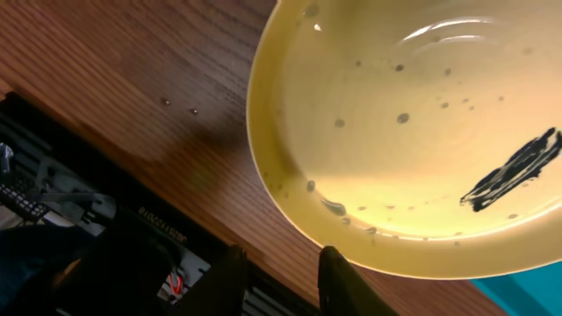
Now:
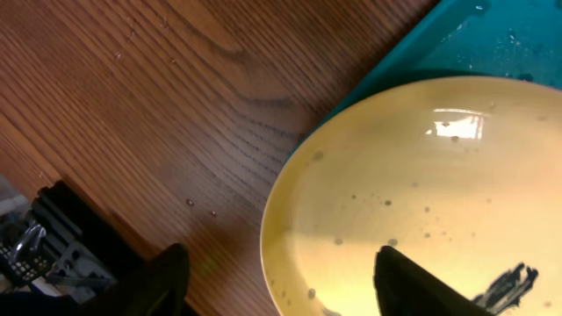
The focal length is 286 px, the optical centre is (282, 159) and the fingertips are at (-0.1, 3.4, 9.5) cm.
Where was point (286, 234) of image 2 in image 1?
[277, 120]
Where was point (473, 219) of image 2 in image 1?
[505, 78]
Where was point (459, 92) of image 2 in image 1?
out of view
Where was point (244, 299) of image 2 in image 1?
[240, 203]
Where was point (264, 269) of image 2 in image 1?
[256, 163]
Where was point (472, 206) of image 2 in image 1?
[506, 62]
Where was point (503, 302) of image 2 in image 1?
[521, 174]
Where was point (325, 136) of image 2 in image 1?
out of view
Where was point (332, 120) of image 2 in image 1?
out of view
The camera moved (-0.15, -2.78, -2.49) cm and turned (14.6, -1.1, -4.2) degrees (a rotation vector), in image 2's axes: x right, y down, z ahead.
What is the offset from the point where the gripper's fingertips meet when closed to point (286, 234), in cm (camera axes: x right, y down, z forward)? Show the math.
In image 1: (277, 120)
Lens distortion: small
Without the rotation = (277, 120) rotated by (-14.6, 1.1, 4.2) degrees = (283, 193)
Shift in y = 193 - 234 = -41 px
Pixels from centre = 193 - 159 = 34 px
Depth = (focal length * move down - pixels from centre * move ahead) / shift = (286 * (-2.78) - 34 * (-2.49)) / (-41) = (-795.08 - (-84.66)) / (-41) = -710.42 / (-41) = 17.3 cm
Right of the camera = (x - centre x) * depth / focal length = (286 - 282) * 17.3 / 286 = 0.2 cm
Down from the camera = (y - centre y) * depth / focal length = (234 - 159) * 17.3 / 286 = 4.5 cm
Offset = (right, down, depth) - fingertips = (0.2, 4.5, 17.3) - (-0.1, 3.4, 9.5) = (0.3, 1.1, 7.8) cm
Would closing now pinch that exact spot? no
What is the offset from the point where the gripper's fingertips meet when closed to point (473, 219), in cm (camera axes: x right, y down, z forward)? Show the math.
In image 1: (505, 78)
Lens distortion: small
Without the rotation = (505, 78) rotated by (-14.6, 1.1, 4.2) degrees = (509, 169)
Shift in y = 169 - 219 = -50 px
Pixels from centre = 169 - 159 = 10 px
Depth = (focal length * move down - pixels from centre * move ahead) / shift = (286 * (-2.78) - 10 * (-2.49)) / (-50) = (-795.08 - (-24.9)) / (-50) = -770.18 / (-50) = 15.4 cm
Right of the camera = (x - centre x) * depth / focal length = (473 - 282) * 15.4 / 286 = 10.3 cm
Down from the camera = (y - centre y) * depth / focal length = (219 - 159) * 15.4 / 286 = 3.2 cm
Offset = (right, down, depth) - fingertips = (10.3, 3.2, 15.4) - (-0.1, 3.4, 9.5) = (10.4, -0.2, 5.9) cm
Would closing now pinch that exact spot? no
